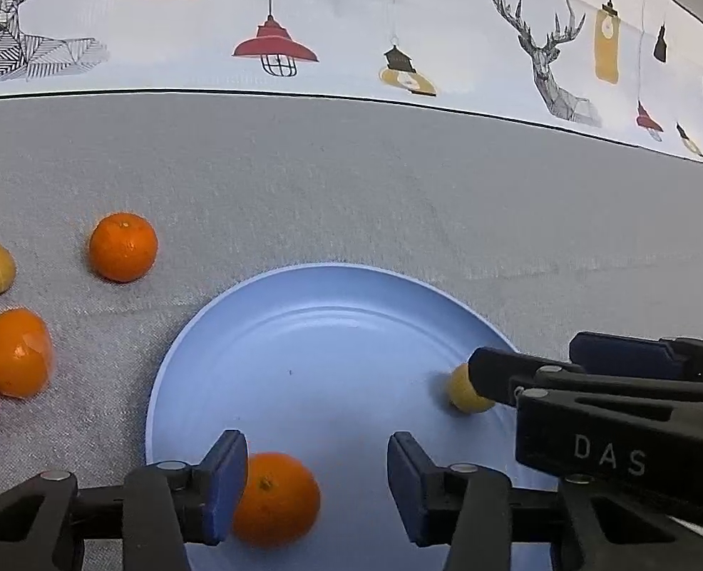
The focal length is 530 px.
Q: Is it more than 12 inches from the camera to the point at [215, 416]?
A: No
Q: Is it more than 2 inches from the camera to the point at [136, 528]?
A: Yes
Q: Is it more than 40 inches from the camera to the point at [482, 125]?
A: No
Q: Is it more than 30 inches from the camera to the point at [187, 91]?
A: No
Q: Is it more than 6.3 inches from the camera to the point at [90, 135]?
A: Yes
